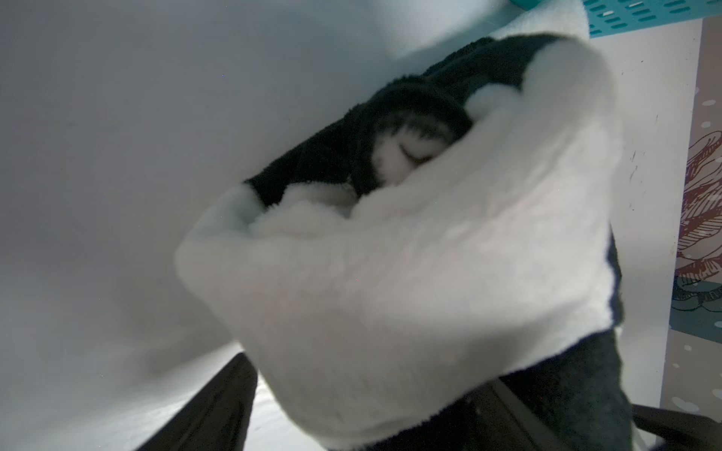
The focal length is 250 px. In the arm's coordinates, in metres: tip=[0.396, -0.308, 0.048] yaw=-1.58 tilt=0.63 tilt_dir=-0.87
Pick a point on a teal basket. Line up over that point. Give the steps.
Teal basket: at (615, 16)
Going straight down, the gripper lands at: (325, 326)
Offset right in the picture ≈ 0.182 m
Offset up in the picture ≈ 0.167 m
Picture right, in the arm's axes = (cos(yaw), sin(yaw)) = (cos(-1.58), sin(-1.58)) = (-0.009, -1.000)
Picture up, in the arm's axes = (-sin(yaw), cos(yaw)) = (1.000, -0.009)
Move = offset right × picture right + offset up × picture up = 0.182 × (-0.009, -1.000) + 0.167 × (1.000, -0.009) = (0.165, -0.184) m
Target = tip + move = (0.396, -0.308) + (0.165, -0.184) = (0.561, -0.492) m
Length of the move = √(0.165² + (-0.184)²) = 0.247 m
Already lined up (within 0.02 m)? 0.247 ≥ 0.02, so no
